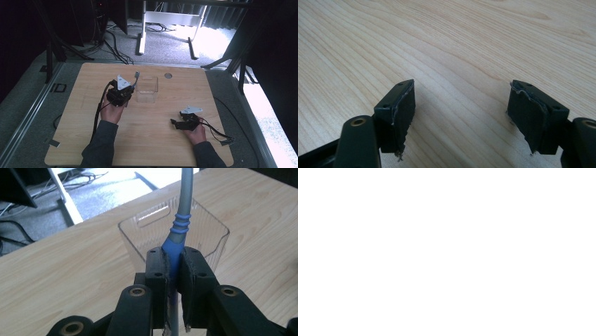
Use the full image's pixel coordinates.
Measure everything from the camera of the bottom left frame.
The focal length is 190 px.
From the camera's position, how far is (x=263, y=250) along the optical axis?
330 millimetres

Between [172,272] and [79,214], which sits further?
[79,214]

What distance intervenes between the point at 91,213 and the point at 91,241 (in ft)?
3.748

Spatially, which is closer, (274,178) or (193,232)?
(193,232)

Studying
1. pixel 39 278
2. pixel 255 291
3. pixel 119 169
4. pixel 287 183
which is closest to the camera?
pixel 255 291

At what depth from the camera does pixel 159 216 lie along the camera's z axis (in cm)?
26.6

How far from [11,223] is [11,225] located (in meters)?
0.026

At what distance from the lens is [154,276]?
0.079m

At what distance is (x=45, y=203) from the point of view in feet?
5.334

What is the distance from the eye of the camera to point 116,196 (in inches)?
61.79

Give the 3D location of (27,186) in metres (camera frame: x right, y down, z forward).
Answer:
(-1.140, -0.614, 1.781)

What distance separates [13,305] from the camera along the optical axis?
307 mm

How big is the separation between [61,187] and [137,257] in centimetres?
147.8

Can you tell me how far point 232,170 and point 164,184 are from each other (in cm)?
112.9

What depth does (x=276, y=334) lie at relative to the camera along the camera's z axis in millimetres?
51

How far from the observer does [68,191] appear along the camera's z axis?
1.691 meters

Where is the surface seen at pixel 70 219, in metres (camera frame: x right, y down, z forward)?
(-0.600, -0.250, 1.447)
